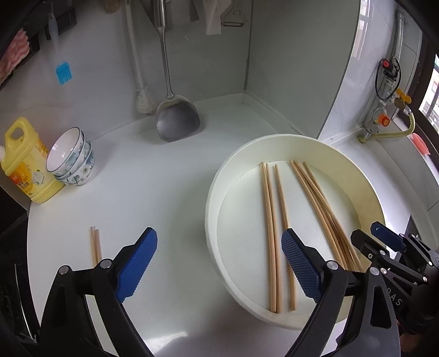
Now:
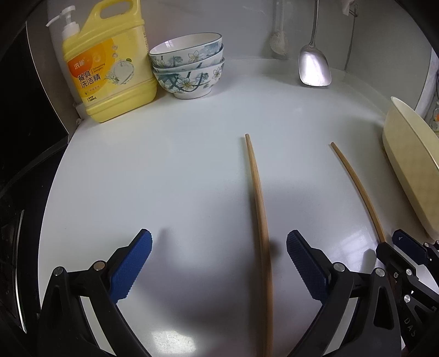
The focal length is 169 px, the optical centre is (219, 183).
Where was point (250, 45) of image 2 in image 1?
[119, 114]
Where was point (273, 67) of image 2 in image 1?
[147, 124]
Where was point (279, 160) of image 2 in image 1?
[109, 244]
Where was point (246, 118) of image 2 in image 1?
[102, 206]
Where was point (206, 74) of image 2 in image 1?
[77, 175]
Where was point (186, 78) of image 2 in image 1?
[68, 181]
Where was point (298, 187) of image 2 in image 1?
hidden
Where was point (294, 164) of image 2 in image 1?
[116, 247]
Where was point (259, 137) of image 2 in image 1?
[103, 225]
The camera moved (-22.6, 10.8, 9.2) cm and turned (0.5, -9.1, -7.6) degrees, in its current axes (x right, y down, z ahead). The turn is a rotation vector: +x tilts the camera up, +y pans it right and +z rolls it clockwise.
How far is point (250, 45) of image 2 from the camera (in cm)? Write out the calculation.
In image 1: (119, 114)
Lens distortion: too large to triangulate
Depth by eye ≈ 26.7 cm
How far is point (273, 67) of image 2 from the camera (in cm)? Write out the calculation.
In image 1: (147, 124)
Lens distortion: too large to triangulate
Depth by eye ≈ 31.0 cm
